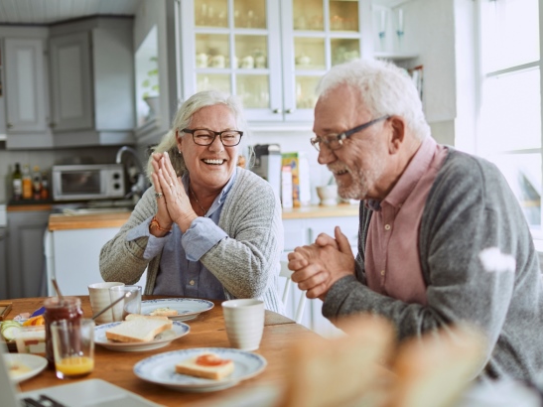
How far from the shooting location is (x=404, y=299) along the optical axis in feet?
4.40

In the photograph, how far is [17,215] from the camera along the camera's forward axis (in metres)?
5.38

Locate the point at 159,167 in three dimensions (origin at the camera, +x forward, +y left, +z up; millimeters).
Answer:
(2018, 341, 110)

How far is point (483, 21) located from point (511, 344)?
275 centimetres

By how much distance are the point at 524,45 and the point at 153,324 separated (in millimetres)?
2662

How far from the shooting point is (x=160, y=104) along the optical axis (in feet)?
14.1

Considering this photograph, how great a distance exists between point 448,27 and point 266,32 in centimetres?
103

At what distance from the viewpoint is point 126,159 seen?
19.9 feet

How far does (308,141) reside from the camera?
165 inches

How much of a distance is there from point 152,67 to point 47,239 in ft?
8.19

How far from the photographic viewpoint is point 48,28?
5.66m

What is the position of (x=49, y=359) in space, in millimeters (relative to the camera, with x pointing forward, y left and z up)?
(1184, 397, -279)

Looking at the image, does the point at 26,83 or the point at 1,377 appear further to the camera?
the point at 26,83

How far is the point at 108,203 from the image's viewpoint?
17.5 ft

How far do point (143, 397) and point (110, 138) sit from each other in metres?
4.79

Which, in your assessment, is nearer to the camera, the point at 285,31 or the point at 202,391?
the point at 202,391

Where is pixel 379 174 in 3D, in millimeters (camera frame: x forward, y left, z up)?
(1376, -224, 61)

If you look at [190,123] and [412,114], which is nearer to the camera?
[412,114]

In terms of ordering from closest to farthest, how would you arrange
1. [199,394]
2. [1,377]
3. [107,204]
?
[1,377], [199,394], [107,204]

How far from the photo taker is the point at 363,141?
4.45 ft

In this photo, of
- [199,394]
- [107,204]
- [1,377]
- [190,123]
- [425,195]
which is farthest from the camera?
[107,204]

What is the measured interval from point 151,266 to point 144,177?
8.89 ft

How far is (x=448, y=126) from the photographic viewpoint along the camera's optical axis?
148 inches
